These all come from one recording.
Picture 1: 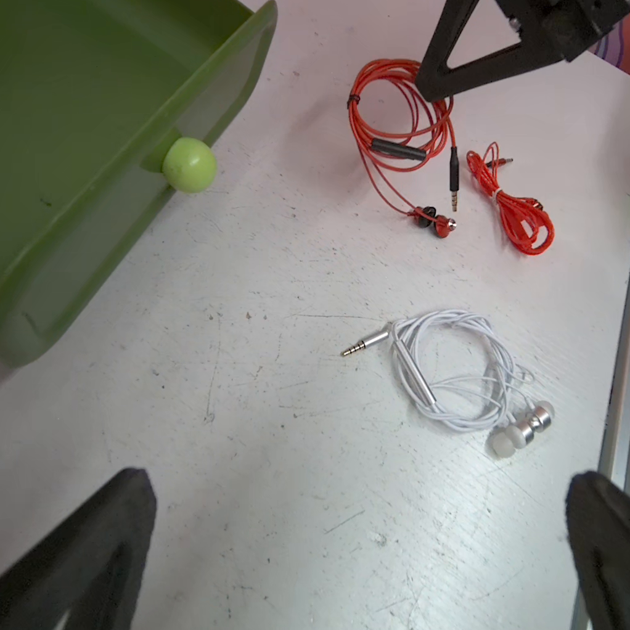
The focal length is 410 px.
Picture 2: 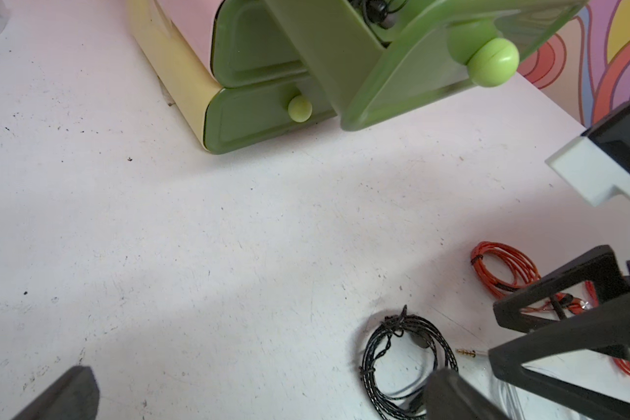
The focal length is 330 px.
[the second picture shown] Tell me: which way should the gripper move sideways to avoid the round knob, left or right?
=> left
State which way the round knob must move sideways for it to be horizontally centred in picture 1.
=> right
